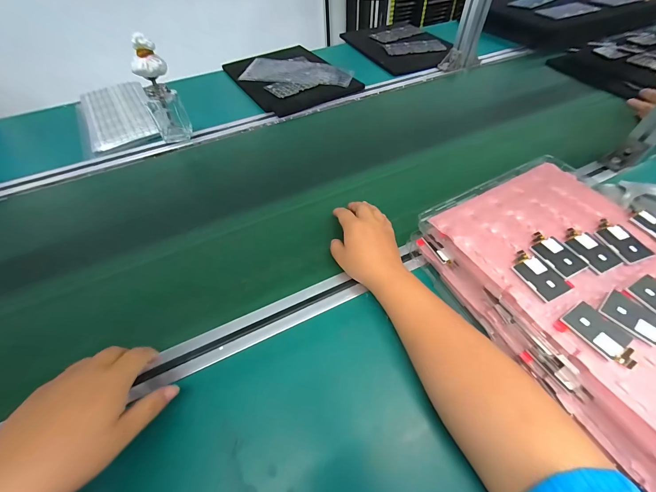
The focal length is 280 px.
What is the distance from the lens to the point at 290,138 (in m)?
0.640

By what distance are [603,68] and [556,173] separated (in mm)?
554

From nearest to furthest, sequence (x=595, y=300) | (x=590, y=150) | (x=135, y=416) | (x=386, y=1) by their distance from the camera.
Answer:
(x=135, y=416), (x=595, y=300), (x=590, y=150), (x=386, y=1)

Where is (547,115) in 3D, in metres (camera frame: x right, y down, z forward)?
(0.468, -0.278, 0.601)

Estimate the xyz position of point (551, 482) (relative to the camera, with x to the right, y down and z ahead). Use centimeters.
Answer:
(15.5, 16.4, 19.5)

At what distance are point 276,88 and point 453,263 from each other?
1.950 feet

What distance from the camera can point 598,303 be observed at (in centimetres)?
28.1

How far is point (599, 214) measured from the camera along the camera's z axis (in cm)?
35.2

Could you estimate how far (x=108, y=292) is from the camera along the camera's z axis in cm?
44.1

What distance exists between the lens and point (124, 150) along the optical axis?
56.2 cm

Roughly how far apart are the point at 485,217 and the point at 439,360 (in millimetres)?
196

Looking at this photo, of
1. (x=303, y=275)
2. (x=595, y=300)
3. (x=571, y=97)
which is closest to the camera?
(x=595, y=300)

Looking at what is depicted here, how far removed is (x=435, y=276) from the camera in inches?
14.27

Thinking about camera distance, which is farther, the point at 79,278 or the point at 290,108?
the point at 290,108

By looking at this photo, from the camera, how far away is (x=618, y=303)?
0.913ft

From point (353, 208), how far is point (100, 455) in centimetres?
35.4

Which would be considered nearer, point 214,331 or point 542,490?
point 542,490

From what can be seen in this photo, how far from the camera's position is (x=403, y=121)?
66.5cm

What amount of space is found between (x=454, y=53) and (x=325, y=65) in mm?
336

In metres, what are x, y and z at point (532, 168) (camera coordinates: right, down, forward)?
(0.299, -0.114, 0.413)

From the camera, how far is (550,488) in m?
0.193

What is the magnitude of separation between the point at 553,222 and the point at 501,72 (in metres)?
0.610

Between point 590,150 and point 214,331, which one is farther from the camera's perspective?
point 590,150
